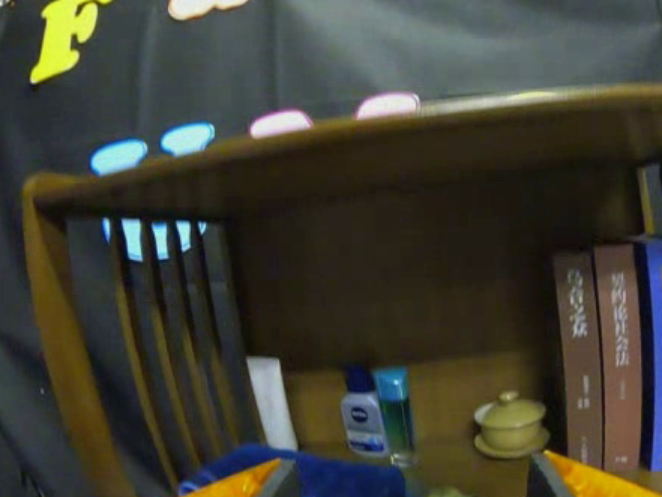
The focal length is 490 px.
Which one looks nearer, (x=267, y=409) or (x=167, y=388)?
(x=167, y=388)

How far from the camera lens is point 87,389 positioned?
0.338 meters

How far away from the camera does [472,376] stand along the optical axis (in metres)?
0.579

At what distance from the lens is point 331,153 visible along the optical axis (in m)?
0.304

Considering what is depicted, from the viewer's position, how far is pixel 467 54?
1.038 meters

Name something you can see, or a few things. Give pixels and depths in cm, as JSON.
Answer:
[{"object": "cabinet", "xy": [430, 304], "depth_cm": 59.2}, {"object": "books", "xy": [625, 356], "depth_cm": 38.3}]

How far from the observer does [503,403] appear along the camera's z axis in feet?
1.662

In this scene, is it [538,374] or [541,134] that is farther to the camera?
[538,374]

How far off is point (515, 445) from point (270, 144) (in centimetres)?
44.0

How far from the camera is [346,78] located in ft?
3.571

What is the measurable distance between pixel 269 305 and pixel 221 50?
86.8 cm

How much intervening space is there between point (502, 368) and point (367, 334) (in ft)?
0.585

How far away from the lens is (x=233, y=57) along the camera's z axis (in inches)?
45.14

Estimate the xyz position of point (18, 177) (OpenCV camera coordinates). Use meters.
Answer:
(-0.854, -0.220, 1.123)

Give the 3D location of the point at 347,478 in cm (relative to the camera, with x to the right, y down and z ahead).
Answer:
(0.8, 24.5, 41.4)

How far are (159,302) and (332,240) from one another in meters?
0.237

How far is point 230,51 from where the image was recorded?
115.1 cm
